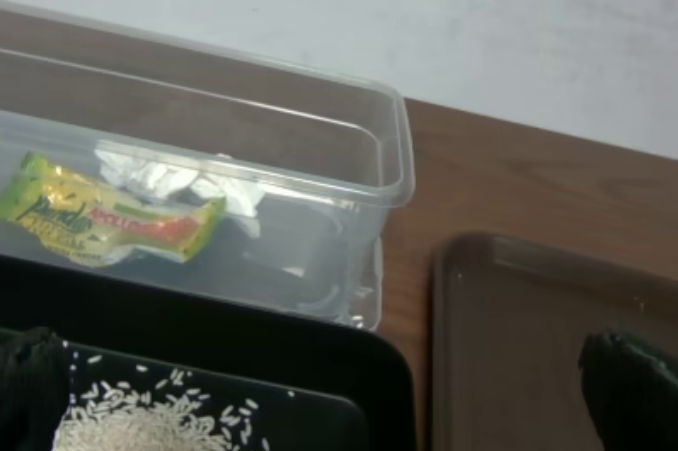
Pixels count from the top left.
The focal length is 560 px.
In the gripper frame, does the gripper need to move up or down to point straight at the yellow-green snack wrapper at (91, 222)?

down

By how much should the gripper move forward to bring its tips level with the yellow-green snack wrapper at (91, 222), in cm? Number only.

16.9

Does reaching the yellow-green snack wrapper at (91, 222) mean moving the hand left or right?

left

